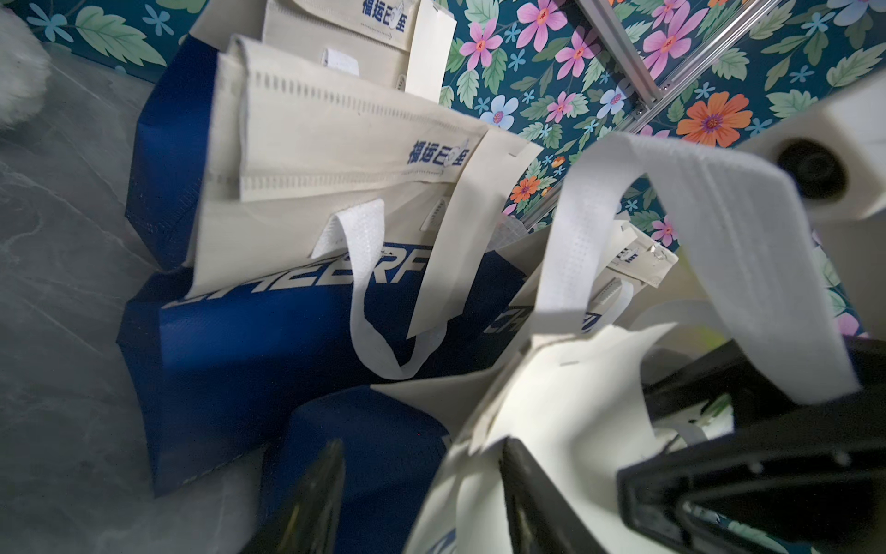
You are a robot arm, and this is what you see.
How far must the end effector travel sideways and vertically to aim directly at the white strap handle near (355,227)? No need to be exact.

Shift it 3 cm to the left and 5 cm up.

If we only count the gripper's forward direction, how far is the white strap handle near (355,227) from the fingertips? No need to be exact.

6 cm or so.

